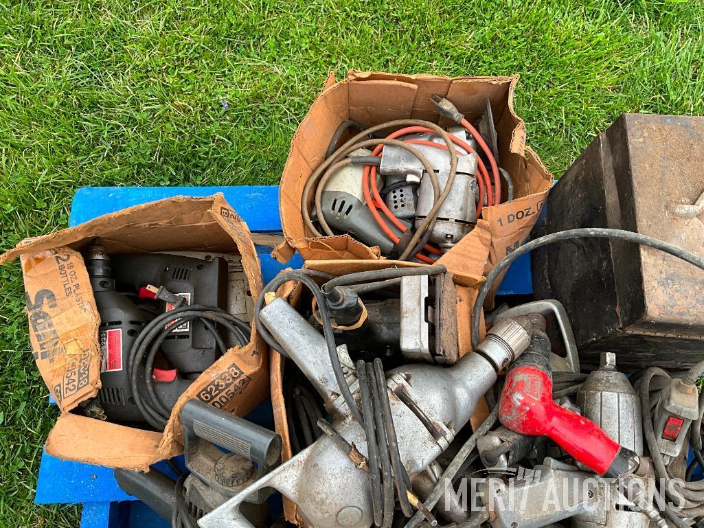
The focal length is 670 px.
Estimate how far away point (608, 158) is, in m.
0.900
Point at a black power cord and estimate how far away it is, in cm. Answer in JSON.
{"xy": [154, 344], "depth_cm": 92.7}
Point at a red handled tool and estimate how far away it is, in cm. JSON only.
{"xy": [555, 418], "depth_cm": 83.1}
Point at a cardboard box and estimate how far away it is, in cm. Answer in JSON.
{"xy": [416, 104], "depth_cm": 103.8}
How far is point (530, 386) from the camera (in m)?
0.831
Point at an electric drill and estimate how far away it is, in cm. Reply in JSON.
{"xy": [134, 318], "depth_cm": 94.8}
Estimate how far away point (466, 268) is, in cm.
91.0
